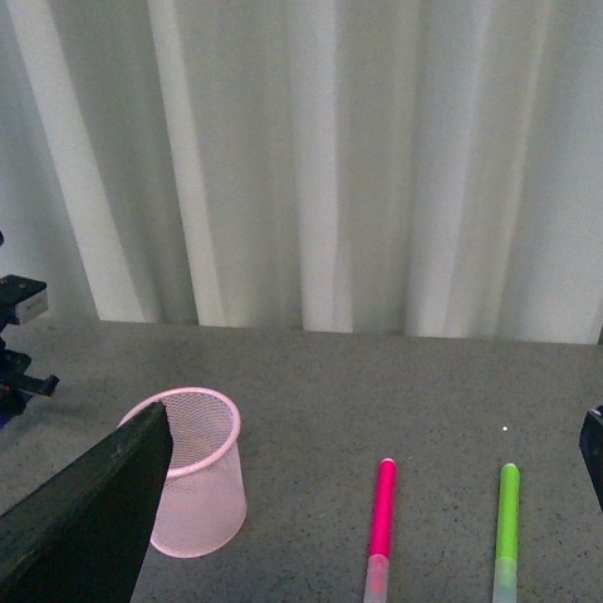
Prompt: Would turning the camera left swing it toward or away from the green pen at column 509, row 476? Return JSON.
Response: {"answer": "away from"}

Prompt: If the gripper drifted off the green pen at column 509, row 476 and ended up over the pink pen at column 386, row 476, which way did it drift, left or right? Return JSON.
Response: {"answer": "left"}

